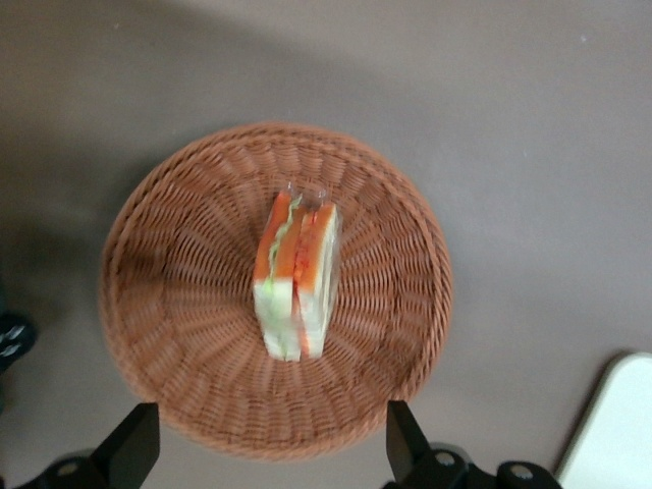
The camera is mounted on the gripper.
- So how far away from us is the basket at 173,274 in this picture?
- 0.351 metres.
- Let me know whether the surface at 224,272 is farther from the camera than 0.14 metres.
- Yes.
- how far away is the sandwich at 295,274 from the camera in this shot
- 0.247 metres.
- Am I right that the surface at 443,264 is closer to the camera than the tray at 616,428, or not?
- Yes.
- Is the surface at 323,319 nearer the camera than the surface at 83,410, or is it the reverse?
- The surface at 323,319.
